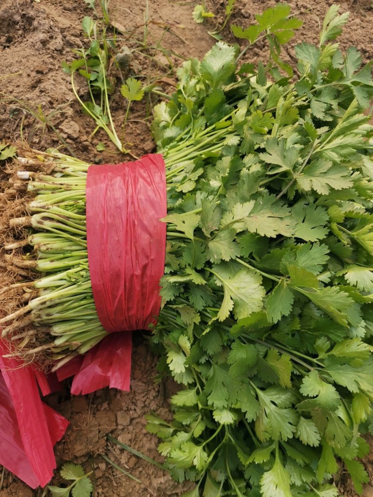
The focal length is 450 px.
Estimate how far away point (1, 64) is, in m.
0.441
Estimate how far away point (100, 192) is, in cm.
35.6
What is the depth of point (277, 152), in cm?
32.7
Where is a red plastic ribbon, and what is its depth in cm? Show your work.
Pixel: (123, 263)
Edge pixels: (103, 386), (139, 160)
Size in the image = √((139 - 103)² + (386 - 160)²) = 229 px
Actual size ≈ 18.1 cm
Depth = focal length × actual size / size in the image = 450 × 18.1 / 229 = 35.6 cm
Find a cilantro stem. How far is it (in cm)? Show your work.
Pixel: (284, 352)
Edge pixels: (245, 335), (323, 365)
Size in the image = √((323 - 245)² + (365 - 335)²) = 84 px
Actual size ≈ 6.2 cm
Depth = focal length × actual size / size in the image = 450 × 6.2 / 84 = 33.2 cm
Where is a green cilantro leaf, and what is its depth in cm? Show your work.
Pixel: (325, 177)
Edge pixels: (297, 178), (350, 177)
Size in the image = √((350 - 297)² + (178 - 177)²) = 53 px
Actual size ≈ 3.8 cm
Depth = focal length × actual size / size in the image = 450 × 3.8 / 53 = 32.3 cm
